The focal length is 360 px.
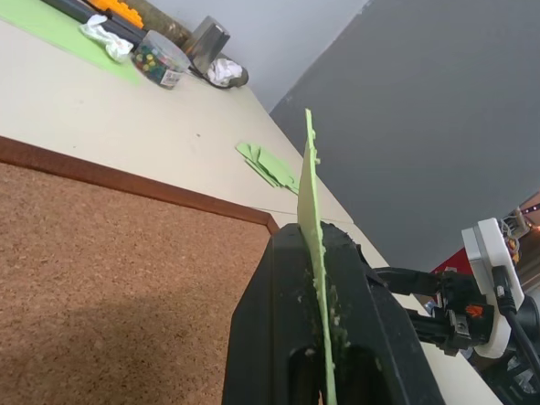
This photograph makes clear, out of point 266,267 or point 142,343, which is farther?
point 142,343

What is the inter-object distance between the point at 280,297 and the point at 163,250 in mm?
161

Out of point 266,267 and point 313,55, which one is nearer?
point 266,267

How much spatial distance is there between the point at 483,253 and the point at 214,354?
0.627ft

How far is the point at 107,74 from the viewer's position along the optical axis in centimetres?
34.3

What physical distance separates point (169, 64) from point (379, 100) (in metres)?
0.58

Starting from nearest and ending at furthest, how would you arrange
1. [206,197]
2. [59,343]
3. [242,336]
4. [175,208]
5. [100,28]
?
[242,336] < [59,343] < [175,208] < [206,197] < [100,28]

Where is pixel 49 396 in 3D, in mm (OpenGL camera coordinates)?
(-74, -65, -120)

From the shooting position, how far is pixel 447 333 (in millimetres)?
264

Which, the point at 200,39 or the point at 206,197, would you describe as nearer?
the point at 206,197

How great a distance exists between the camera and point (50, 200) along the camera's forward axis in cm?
17.9

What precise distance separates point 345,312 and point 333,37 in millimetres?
937

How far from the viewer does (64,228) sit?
174mm

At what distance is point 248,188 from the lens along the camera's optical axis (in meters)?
0.40

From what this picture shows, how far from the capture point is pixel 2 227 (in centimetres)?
15.1

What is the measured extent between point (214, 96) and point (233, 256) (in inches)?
14.41

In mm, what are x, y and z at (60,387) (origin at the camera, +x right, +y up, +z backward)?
(-73, -64, -124)

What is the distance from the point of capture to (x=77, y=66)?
0.31 metres

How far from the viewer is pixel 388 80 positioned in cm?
84.4

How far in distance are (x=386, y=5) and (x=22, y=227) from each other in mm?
917

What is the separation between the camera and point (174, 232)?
0.761 feet

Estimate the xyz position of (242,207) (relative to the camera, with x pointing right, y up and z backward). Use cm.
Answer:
(-2.4, -0.4, -32.4)

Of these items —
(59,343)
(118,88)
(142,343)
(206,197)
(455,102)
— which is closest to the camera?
(59,343)
